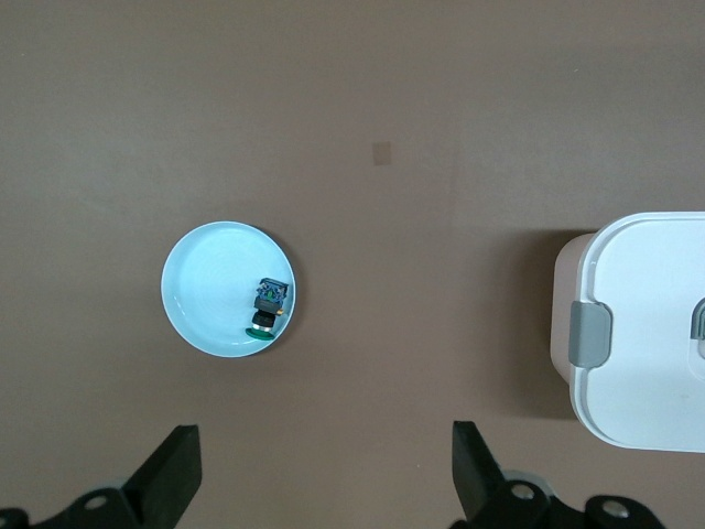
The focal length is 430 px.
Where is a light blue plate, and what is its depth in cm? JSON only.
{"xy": [216, 265], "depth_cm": 58.6}
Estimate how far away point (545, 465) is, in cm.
58.4
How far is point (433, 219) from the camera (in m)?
0.564
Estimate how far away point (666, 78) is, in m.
0.529
